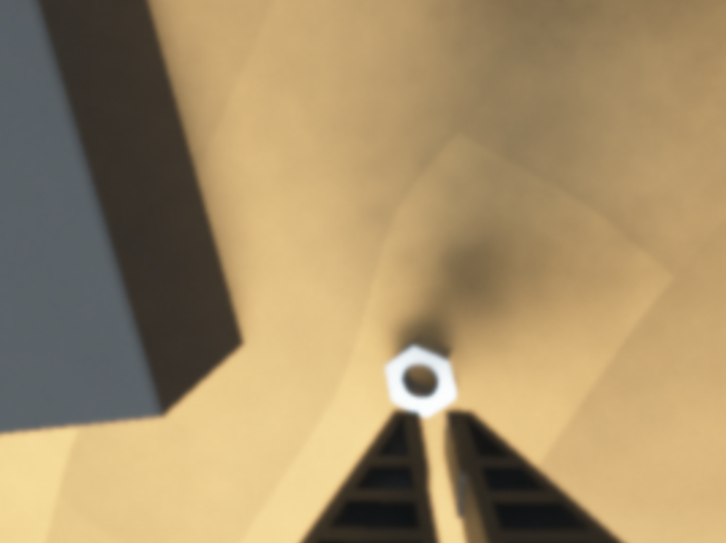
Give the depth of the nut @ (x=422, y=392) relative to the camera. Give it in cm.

15.6 cm

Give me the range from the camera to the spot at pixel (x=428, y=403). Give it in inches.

6.0 in

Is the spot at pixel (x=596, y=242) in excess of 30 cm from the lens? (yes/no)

no

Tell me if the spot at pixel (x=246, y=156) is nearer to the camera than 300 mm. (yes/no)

yes

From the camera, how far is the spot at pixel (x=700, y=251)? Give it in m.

0.135 m

